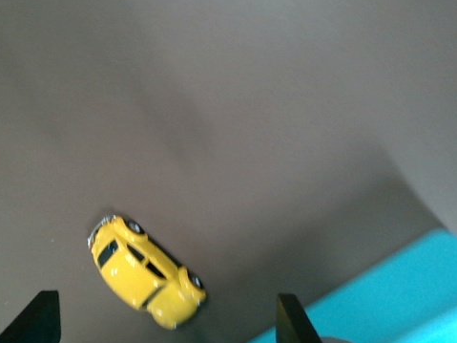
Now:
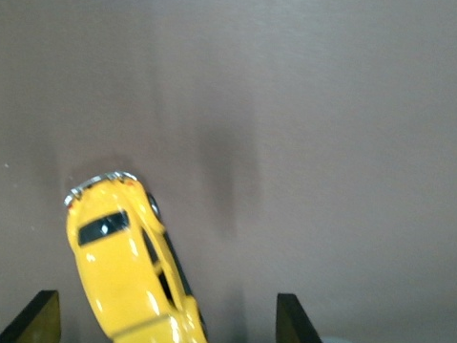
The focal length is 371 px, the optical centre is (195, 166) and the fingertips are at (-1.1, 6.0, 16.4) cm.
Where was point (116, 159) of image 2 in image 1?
[104, 209]
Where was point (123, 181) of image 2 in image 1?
[110, 221]
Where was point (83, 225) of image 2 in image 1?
[99, 254]
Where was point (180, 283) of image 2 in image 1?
[170, 262]
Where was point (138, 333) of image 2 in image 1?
[154, 300]
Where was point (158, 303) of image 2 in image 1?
[155, 279]
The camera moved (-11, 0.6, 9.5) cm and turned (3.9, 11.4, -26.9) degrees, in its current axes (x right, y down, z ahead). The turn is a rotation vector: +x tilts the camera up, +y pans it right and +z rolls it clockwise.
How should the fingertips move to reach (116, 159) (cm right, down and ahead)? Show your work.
Match in image 1: (104, 209)
Lens distortion: small
Without the rotation = (104, 209) rotated by (-3.9, -11.4, 26.9) degrees = (5, 170)
Parallax in x = 5 - 116 = -111 px
Pixels from centre = 5 - 195 = -190 px
Depth = (focal length · move right - pixels from centre · move ahead) / parallax = (371 · (-11) - (-190) · 9.5) / (-111) = (-4081 - (-1805)) / (-111) = -2276 / (-111) = 20.5 cm
Right of the camera = (x - centre x) · depth / focal length = (116 - 195) · 20.5 / 371 = -4.4 cm
Down from the camera = (y - centre y) · depth / focal length = (159 - 166) · 20.5 / 371 = -0.4 cm
From the fingertips = (right, down, depth) - fingertips = (-4.4, -0.4, 20.5) - (-1.1, 6.0, 16.4) = (-3.3, -6.4, 4.1) cm
Between the fingers? no
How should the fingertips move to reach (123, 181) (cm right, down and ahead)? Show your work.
Match in image 1: (110, 221)
Lens distortion: small
Without the rotation = (110, 221) rotated by (-3.9, -11.4, 26.9) degrees = (5, 185)
Parallax in x = 5 - 123 = -118 px
Pixels from centre = 5 - 195 = -190 px
Depth = (focal length · move right - pixels from centre · move ahead) / parallax = (371 · (-11) - (-190) · 9.5) / (-118) = (-4081 - (-1805)) / (-118) = -2276 / (-118) = 19.3 cm
Right of the camera = (x - centre x) · depth / focal length = (123 - 195) · 19.3 / 371 = -3.7 cm
Down from the camera = (y - centre y) · depth / focal length = (181 - 166) · 19.3 / 371 = 0.8 cm
From the fingertips = (right, down, depth) - fingertips = (-3.7, 0.8, 19.3) - (-1.1, 6.0, 16.4) = (-2.6, -5.2, 2.9) cm
Between the fingers? no
